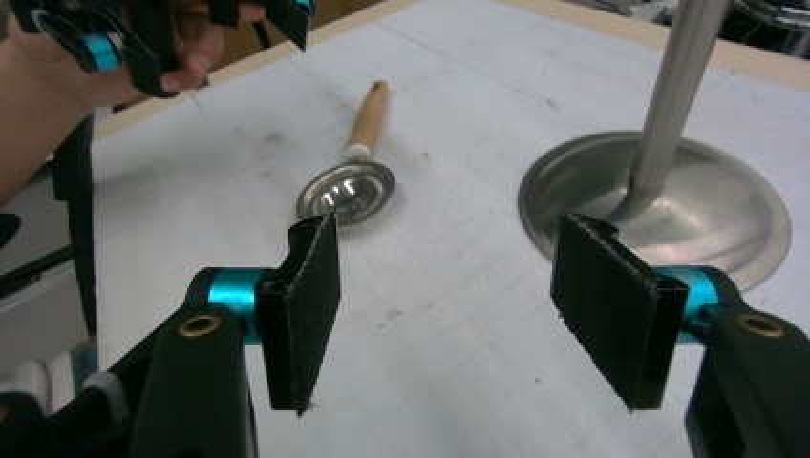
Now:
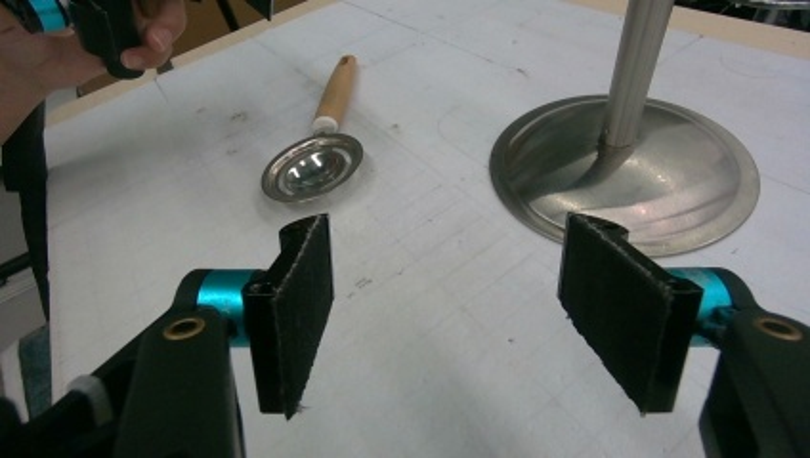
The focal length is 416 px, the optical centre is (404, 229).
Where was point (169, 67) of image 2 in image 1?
[206, 84]
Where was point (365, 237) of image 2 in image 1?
[396, 267]
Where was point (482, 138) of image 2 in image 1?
[511, 171]
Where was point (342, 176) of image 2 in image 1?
[375, 205]
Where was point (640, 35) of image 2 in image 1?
[674, 87]
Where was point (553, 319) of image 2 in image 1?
[579, 361]
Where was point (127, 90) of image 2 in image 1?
[167, 106]
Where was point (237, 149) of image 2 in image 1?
[272, 172]
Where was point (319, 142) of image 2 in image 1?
[353, 169]
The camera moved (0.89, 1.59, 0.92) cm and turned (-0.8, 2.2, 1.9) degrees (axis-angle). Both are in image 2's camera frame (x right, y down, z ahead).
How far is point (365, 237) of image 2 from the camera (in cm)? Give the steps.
Same point in image 1: (396, 267)
Lens distortion: small
Corrected for the turn = (396, 267) rotated by (0.8, -2.2, -1.9) degrees = (381, 262)
Parallax in y = 262 - 237 = 25 px
Pixels from centre = 262 - 229 = 33 px
Depth = (focal length * move down - pixels from centre * move ahead) / parallax = (416 * 1.59 - 33 * 0.92) / 25 = (661.44 - 30.36) / 25 = 631.08 / 25 = 25.2 cm
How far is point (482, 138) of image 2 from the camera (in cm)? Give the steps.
Same point in image 1: (511, 171)
Lens distortion: small
Corrected for the turn = (511, 171) rotated by (0.8, -2.2, -1.9) degrees = (492, 162)
Parallax in y = 162 - 138 = 24 px
Pixels from centre = 162 - 229 = -67 px
Depth = (focal length * move down - pixels from centre * move ahead) / parallax = (416 * 1.59 - (-67) * 0.92) / 24 = (661.44 - (-61.64)) / 24 = 723.08 / 24 = 30.1 cm
